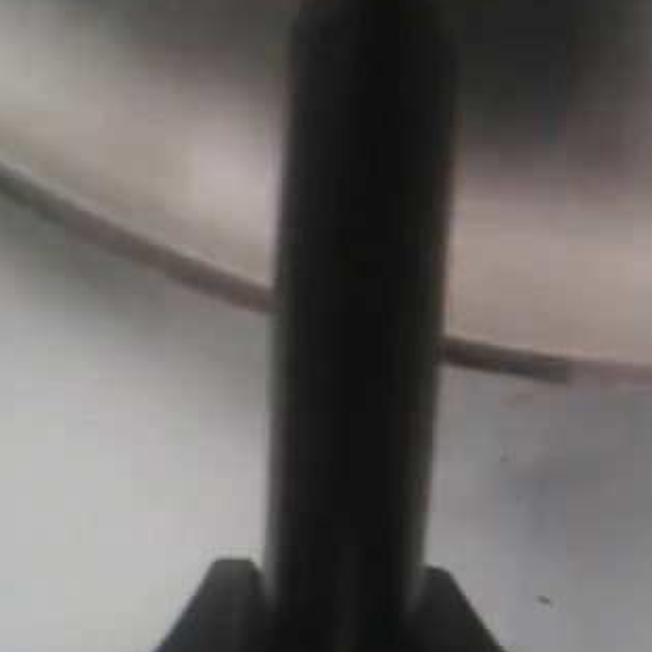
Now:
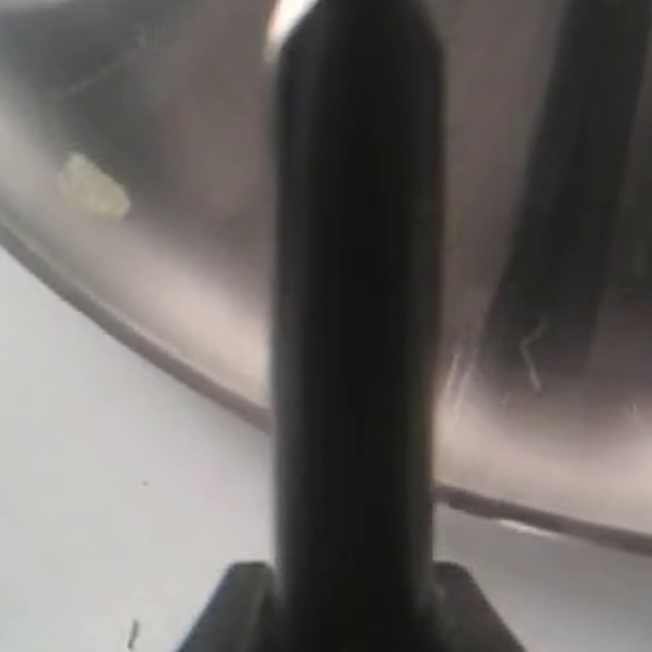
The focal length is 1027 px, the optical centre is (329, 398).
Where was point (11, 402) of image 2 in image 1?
out of view
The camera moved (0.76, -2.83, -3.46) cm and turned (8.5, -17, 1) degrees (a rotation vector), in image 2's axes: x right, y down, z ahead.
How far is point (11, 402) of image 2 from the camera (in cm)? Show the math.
In image 1: out of view, so can't triangulate
Depth ≈ 17.3 cm
